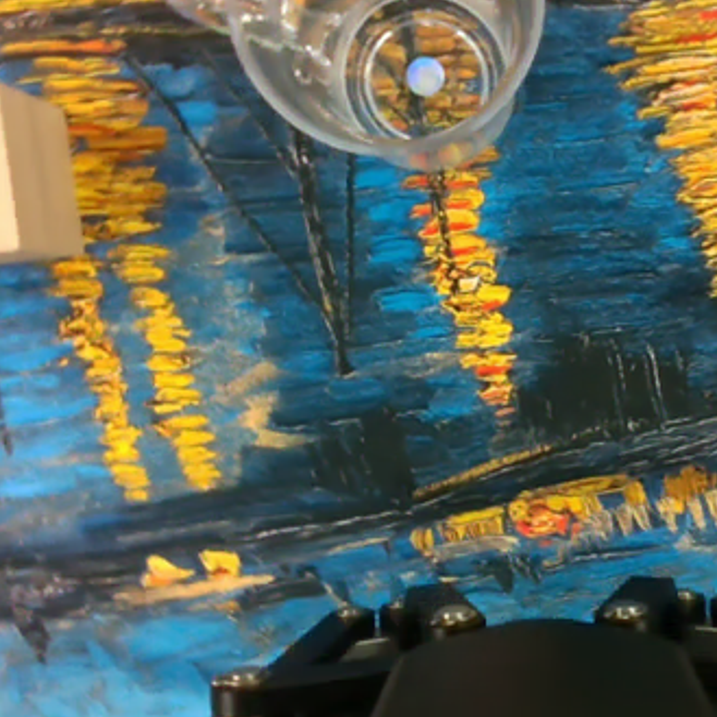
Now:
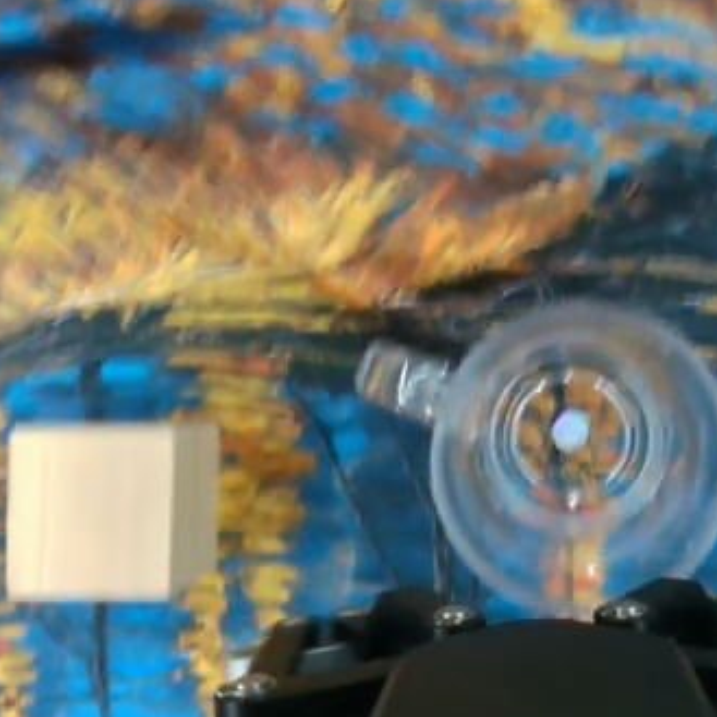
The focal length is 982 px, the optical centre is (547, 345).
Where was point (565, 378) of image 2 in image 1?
[413, 22]
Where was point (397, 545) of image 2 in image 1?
[266, 211]
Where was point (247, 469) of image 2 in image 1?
[99, 151]
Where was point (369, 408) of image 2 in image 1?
[213, 78]
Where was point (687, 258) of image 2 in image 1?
out of view
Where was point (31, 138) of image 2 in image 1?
out of view
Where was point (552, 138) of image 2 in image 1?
out of view
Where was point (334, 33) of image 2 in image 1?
out of view
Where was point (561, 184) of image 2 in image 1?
out of view
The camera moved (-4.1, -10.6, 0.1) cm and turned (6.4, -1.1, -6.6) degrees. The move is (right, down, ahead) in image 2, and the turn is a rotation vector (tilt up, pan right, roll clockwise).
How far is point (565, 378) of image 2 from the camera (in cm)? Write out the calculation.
Same point in image 1: (413, 22)
Lens distortion: small
Corrected for the turn = (413, 22) rotated by (-6.4, 1.1, 6.6) degrees = (466, 128)
Shift in y = 128 - 378 = -250 px
Pixels from centre = 128 - 345 = -217 px
Depth = (focal length · move down - pixels from centre · move ahead) / shift = (982 · (-10.6) - (-217) · 0.1) / (-250) = (-10409.2 - (-21.7)) / (-250) = -10387.5 / (-250) = 41.5 cm
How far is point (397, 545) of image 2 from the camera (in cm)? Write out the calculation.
Same point in image 1: (266, 211)
Lens distortion: small
Corrected for the turn = (266, 211) rotated by (-6.4, 1.1, 6.6) degrees = (300, 292)
Shift in y = 292 - 545 = -253 px
Pixels from centre = 292 - 345 = -53 px
Depth = (focal length · move down - pixels from centre · move ahead) / shift = (982 · (-10.6) - (-53) · 0.1) / (-253) = (-10409.2 - (-5.3)) / (-253) = -10403.9 / (-253) = 41.1 cm
